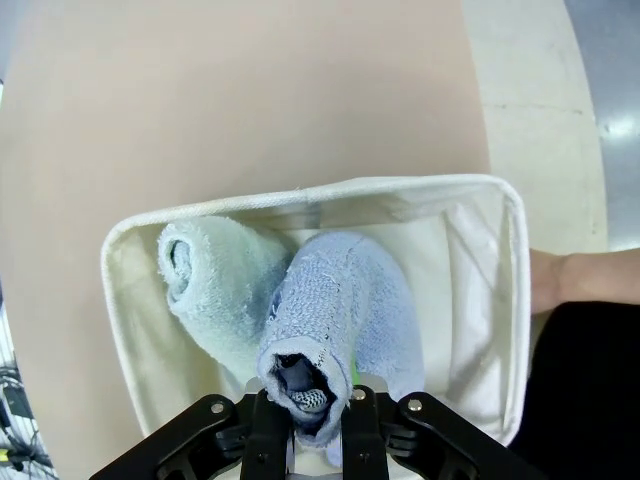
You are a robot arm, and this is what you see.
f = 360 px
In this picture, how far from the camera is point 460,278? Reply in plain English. Looking through the camera, point 460,278 is about 12.9 inches away.
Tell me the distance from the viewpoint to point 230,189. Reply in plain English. The camera is separated from point 230,189 by 13.1 inches.
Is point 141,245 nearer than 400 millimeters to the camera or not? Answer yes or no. Yes.
